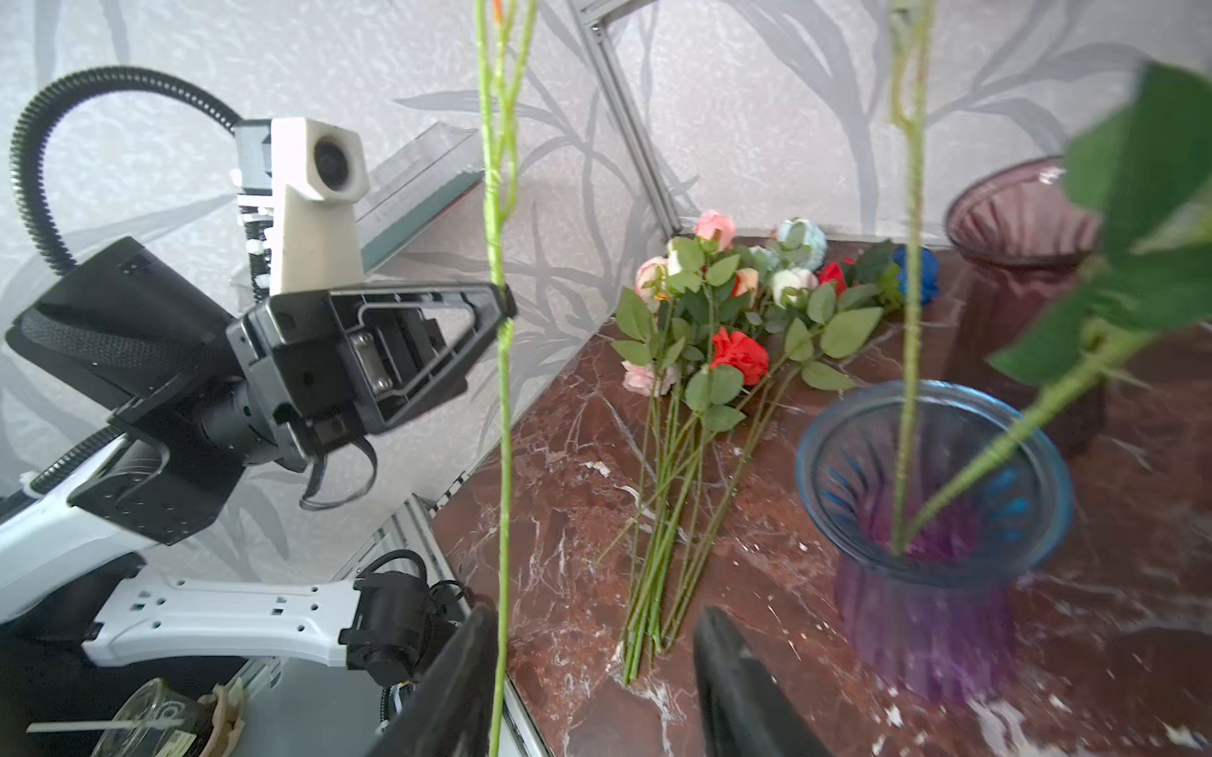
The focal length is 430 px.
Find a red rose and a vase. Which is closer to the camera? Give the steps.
Red rose: pixel (738, 353), depth: about 50.6 cm
Vase: pixel (1004, 524), depth: about 18.8 cm
Depths: 18.8 < 50.6
Answer: vase
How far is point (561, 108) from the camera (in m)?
0.738
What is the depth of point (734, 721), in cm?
6.9
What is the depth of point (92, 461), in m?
0.248
